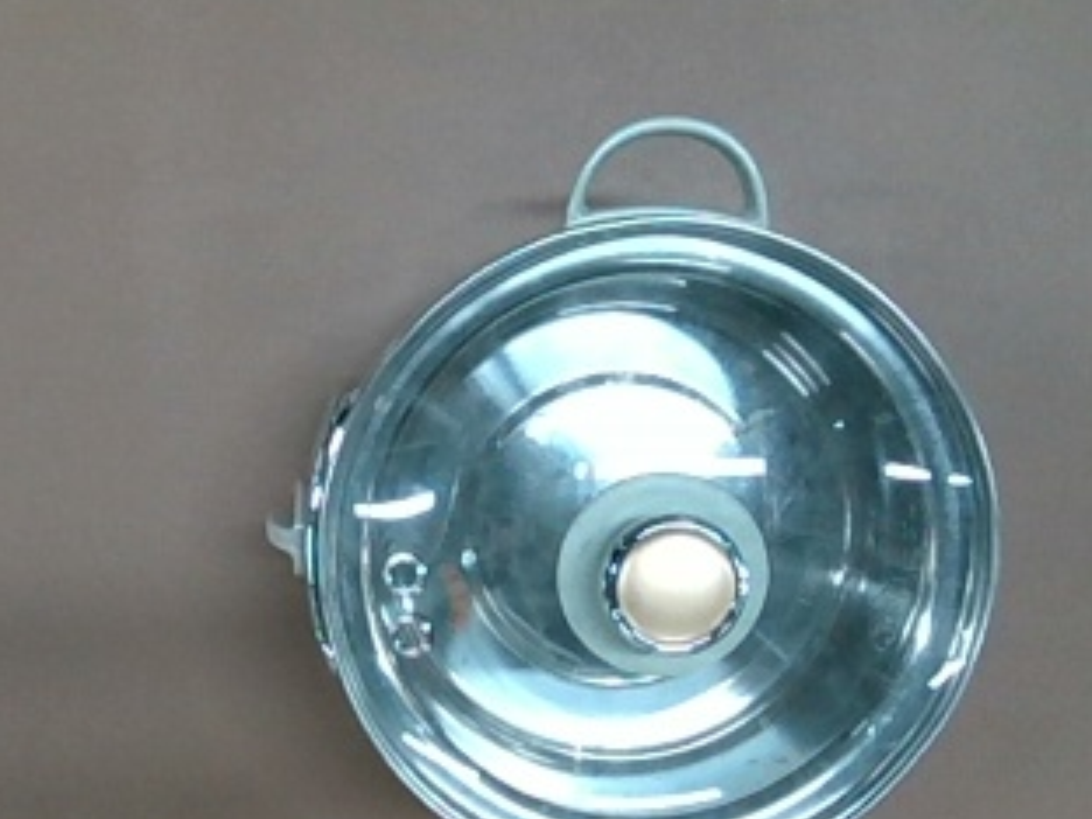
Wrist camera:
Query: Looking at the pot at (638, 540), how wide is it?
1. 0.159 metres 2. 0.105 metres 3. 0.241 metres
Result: 3
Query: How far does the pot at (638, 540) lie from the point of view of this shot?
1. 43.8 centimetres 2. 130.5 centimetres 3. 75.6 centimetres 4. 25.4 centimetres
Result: 1
